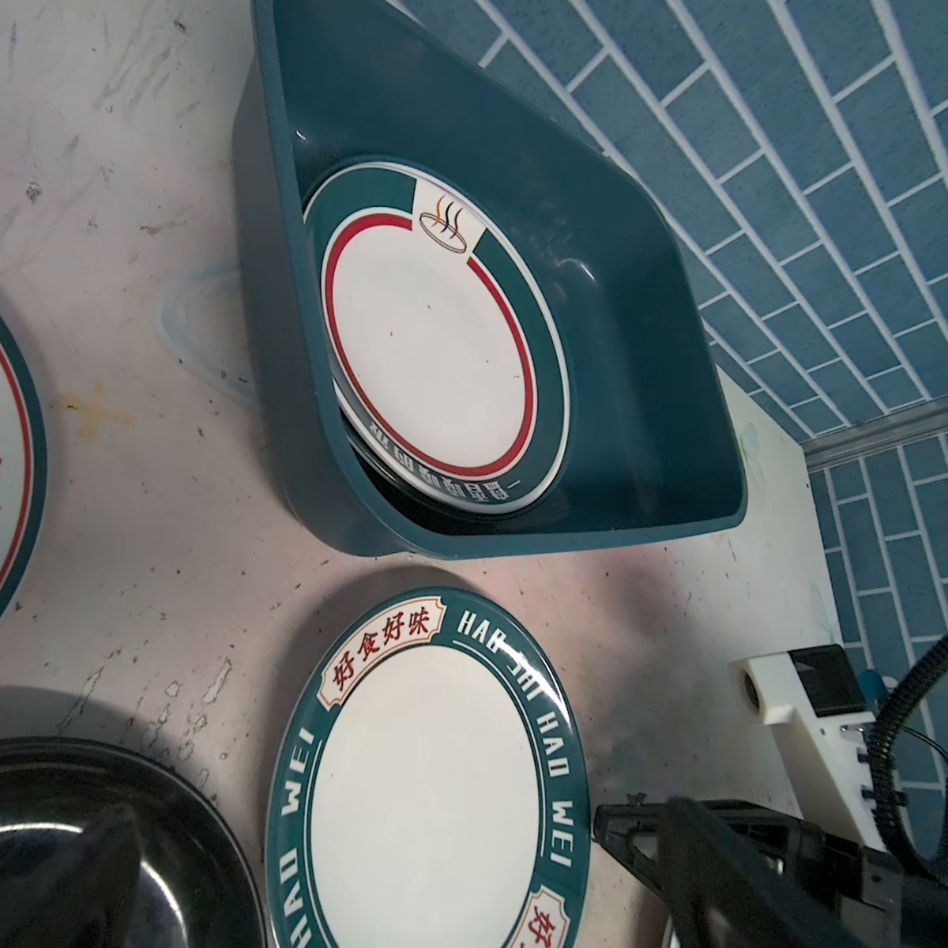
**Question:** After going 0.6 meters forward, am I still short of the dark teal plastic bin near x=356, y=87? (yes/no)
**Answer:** no

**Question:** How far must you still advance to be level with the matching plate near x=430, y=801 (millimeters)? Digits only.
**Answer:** 104

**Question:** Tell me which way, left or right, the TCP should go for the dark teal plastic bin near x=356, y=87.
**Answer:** left

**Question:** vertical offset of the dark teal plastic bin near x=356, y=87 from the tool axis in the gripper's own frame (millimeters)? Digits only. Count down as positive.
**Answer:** -151

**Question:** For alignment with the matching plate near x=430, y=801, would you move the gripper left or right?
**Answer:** right

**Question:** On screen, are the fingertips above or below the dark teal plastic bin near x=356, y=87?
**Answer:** below

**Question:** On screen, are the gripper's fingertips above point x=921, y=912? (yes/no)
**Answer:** yes

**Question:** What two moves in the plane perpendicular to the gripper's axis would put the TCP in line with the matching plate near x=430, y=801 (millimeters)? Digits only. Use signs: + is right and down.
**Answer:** (18, 132)

